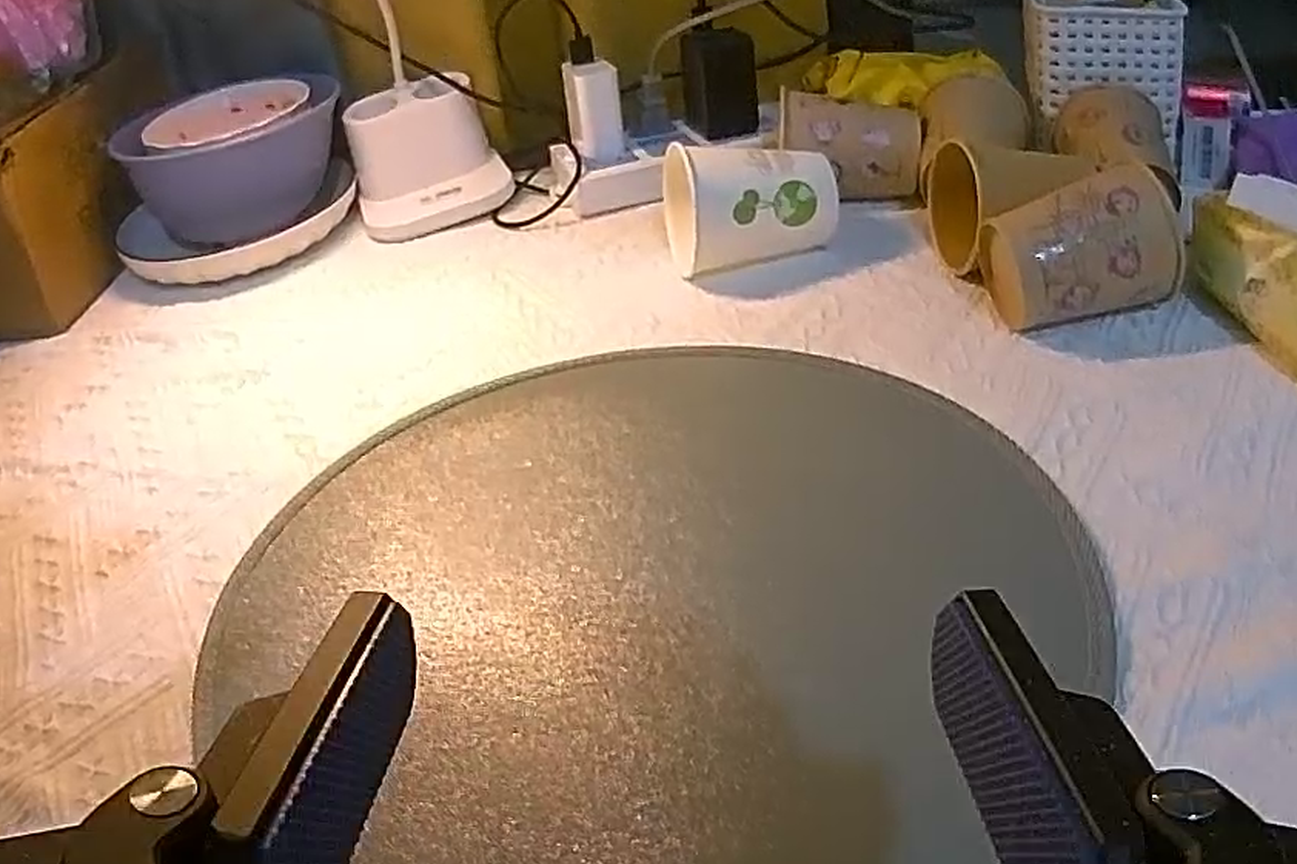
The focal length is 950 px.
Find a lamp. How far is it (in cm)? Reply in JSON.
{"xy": [424, 162], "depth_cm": 61.3}
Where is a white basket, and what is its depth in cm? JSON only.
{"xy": [1074, 43], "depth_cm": 51.9}
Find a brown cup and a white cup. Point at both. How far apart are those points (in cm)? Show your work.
Brown cup: pixel (1100, 245), depth ~ 39.4 cm
White cup: pixel (732, 204), depth ~ 47.6 cm
Difference in the image plane ~ 16.4 cm
Depth difference = 47.6 - 39.4 = 8.2 cm
Distance = sqrt(difference in the image plane**2 + depth difference**2) = sqrt(16.4**2 + 8.2**2) = 18.3 cm
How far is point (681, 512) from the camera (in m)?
0.349
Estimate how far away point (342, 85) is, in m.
0.629
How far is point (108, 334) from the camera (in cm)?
51.1
